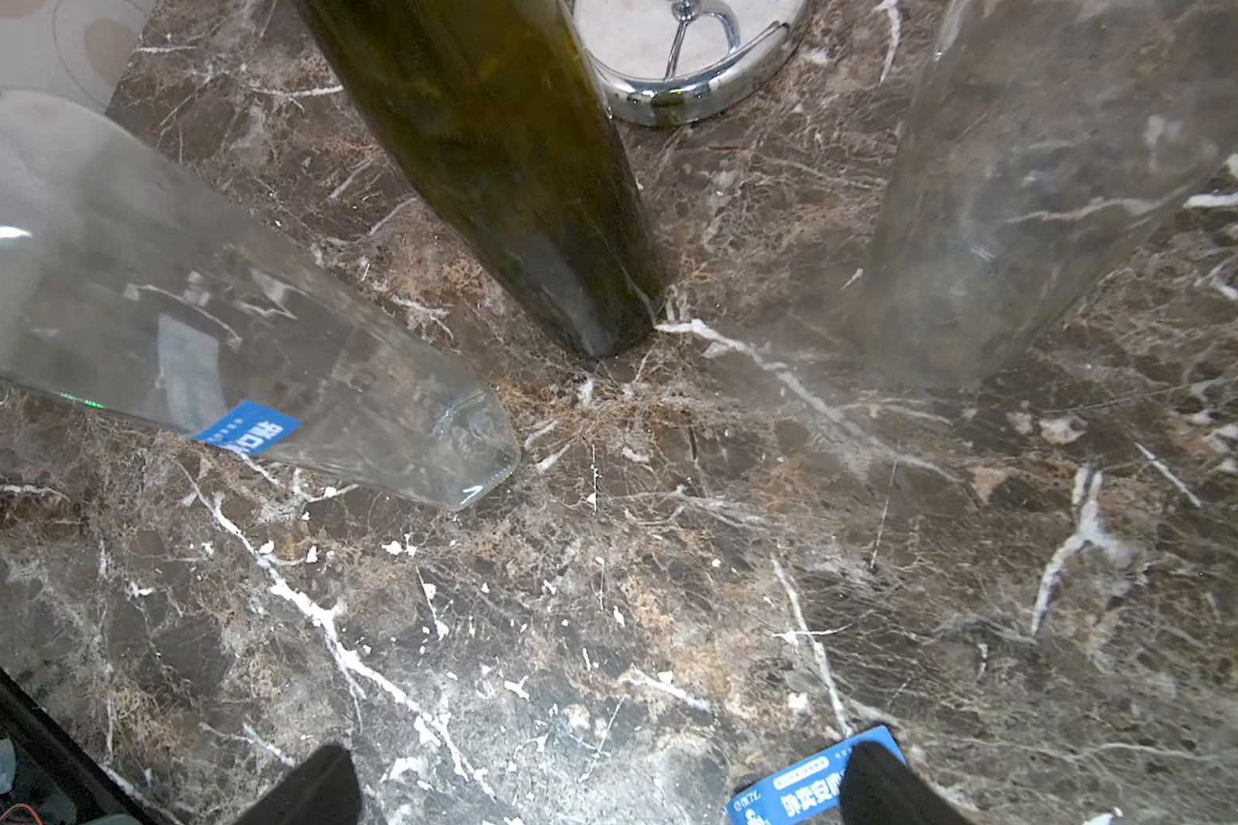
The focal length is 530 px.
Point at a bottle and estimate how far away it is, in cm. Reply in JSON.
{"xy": [467, 76], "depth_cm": 14.3}
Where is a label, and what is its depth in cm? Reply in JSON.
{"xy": [251, 428], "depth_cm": 17.3}
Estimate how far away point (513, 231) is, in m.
0.192
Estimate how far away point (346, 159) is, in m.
0.398
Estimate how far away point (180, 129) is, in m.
0.469
